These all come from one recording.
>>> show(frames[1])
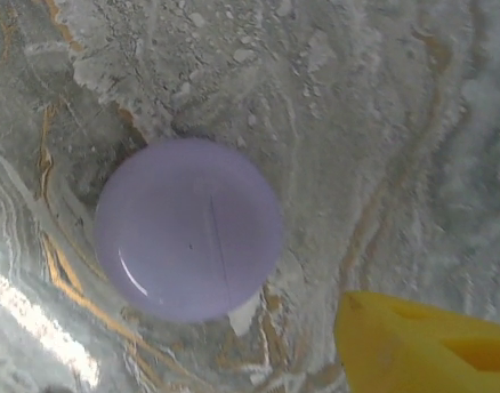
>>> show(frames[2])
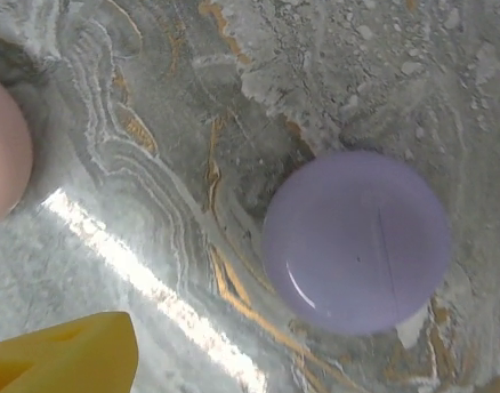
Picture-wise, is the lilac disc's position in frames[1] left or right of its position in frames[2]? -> Left.
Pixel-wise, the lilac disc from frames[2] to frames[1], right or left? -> Left.
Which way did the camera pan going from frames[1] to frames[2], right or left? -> Left.
